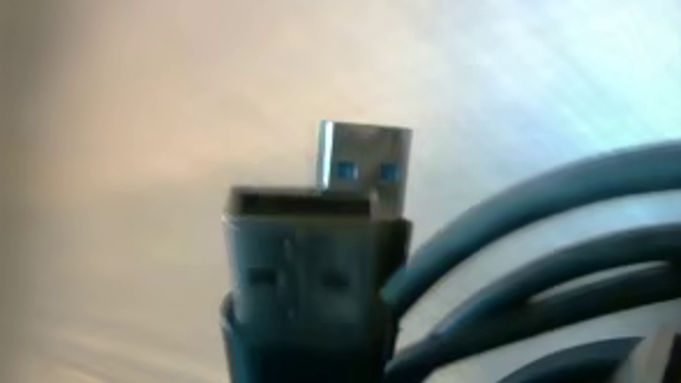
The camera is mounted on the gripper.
Of the spot at pixel x=63, y=164 and the black USB plug at pixel x=303, y=294, the one farther from the camera is the spot at pixel x=63, y=164.
From the viewpoint, the spot at pixel x=54, y=331 is farther than the spot at pixel x=201, y=254 by approximately 9.5 in.
The front-to-back separation from the spot at pixel x=365, y=118 back to the spot at pixel x=171, y=218 is 4.8 in.
Measured in 3D, the distance from the black USB plug at pixel x=303, y=294 to the spot at pixel x=1, y=91 is 28.6 in.
In this photo, of the spot at pixel x=1, y=91 and the spot at pixel x=91, y=294, the more distant one is the spot at pixel x=1, y=91.
